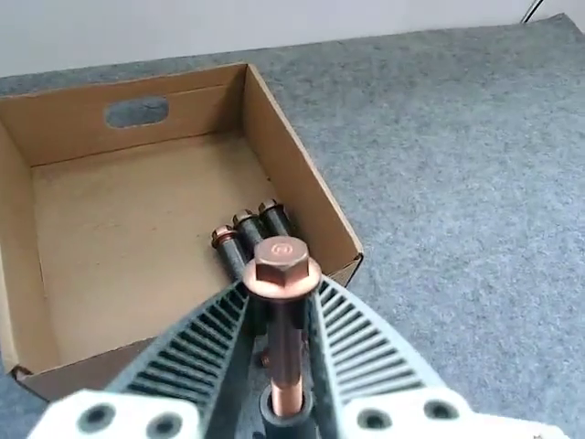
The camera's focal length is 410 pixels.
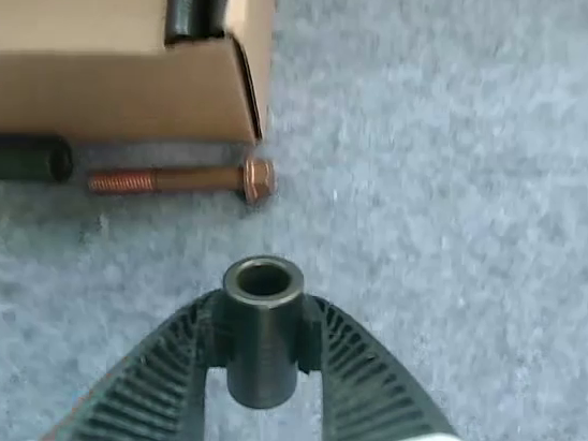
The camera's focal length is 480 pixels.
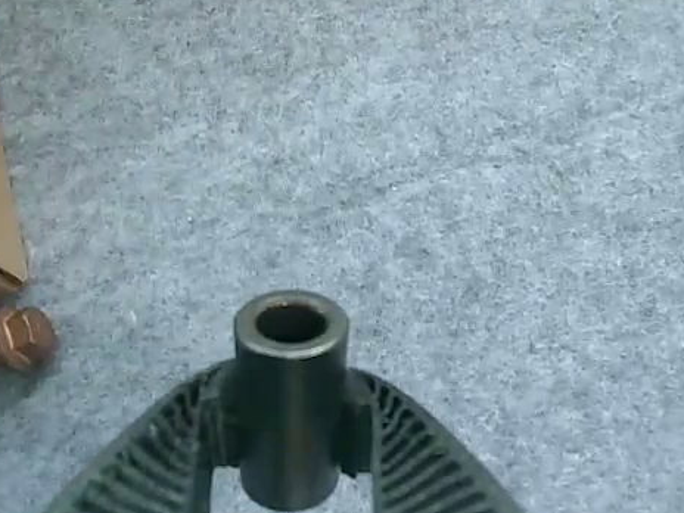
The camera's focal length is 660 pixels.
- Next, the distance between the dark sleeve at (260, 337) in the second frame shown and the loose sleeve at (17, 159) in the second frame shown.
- approximately 145 mm
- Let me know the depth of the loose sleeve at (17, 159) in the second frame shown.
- approximately 199 mm
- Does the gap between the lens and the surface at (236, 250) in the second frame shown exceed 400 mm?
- no
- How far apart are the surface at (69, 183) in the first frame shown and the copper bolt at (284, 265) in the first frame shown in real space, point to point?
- approximately 271 mm
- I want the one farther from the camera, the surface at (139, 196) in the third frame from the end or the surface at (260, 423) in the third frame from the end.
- the surface at (139, 196) in the third frame from the end
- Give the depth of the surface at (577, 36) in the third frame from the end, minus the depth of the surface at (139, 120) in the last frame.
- 357 mm
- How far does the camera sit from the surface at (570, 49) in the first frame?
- approximately 561 mm
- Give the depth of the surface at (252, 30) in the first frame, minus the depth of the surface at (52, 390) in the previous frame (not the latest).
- 253 mm
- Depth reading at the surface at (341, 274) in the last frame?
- approximately 201 mm
